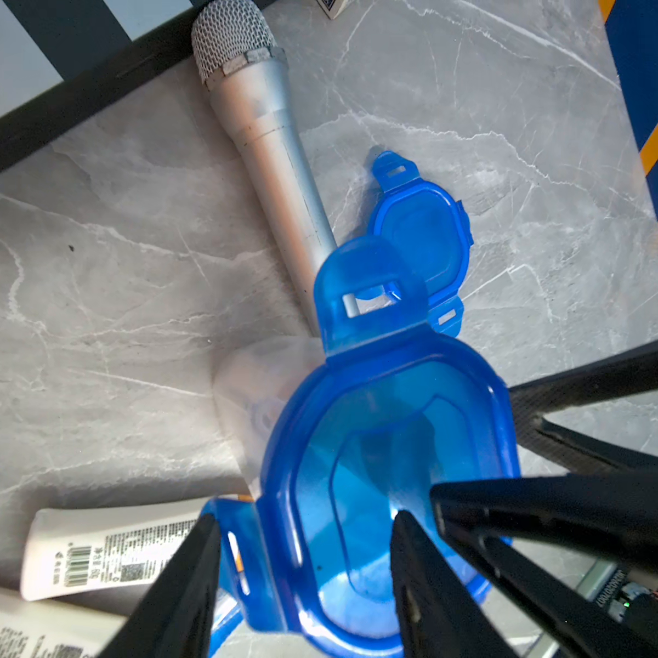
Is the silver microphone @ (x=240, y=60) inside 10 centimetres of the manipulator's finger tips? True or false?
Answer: False
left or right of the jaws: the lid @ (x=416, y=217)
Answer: Right
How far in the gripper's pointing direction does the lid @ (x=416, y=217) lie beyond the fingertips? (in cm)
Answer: ~20.3 centimetres
